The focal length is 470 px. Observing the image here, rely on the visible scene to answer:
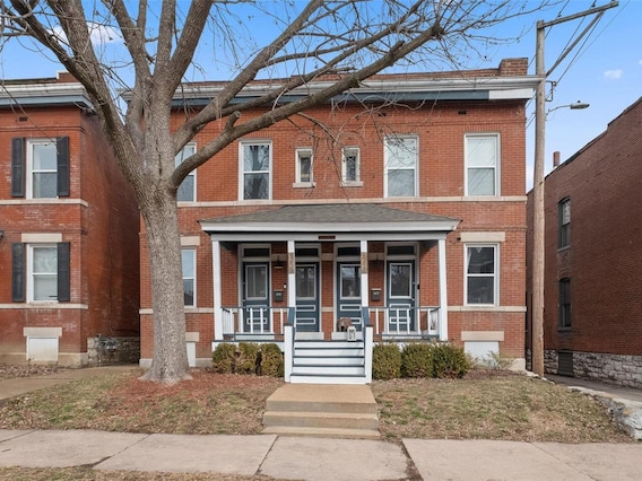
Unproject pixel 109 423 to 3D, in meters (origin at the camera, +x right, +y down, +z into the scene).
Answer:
(-3.12, 2.71, 6.92)

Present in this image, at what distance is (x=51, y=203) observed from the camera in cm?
1306

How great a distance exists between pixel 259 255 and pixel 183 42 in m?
5.90

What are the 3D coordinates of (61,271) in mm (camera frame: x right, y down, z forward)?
(-7113, 852, 12890)

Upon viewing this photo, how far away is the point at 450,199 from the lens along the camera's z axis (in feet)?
40.1

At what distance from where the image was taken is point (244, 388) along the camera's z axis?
8.27 m

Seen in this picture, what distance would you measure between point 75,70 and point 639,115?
14.3 metres

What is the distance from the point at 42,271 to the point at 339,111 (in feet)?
31.0

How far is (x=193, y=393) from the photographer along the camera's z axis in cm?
779

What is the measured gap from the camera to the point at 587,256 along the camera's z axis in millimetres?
16216

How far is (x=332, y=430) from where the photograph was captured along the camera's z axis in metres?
6.66

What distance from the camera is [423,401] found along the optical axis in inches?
299

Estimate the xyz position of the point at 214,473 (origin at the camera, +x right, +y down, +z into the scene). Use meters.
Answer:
(-1.14, 2.49, 4.99)

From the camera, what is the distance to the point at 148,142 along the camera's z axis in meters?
8.58

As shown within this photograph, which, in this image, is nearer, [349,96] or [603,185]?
[349,96]

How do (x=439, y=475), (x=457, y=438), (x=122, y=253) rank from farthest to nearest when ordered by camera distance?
(x=122, y=253)
(x=457, y=438)
(x=439, y=475)

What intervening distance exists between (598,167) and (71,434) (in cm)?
1673

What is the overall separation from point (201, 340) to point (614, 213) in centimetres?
1307

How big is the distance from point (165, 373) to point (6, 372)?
19.8 feet

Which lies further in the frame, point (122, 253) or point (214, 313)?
point (122, 253)

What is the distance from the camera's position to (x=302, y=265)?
1264 cm

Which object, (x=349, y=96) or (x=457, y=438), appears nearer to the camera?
(x=457, y=438)

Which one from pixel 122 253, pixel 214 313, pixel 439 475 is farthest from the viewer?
pixel 122 253
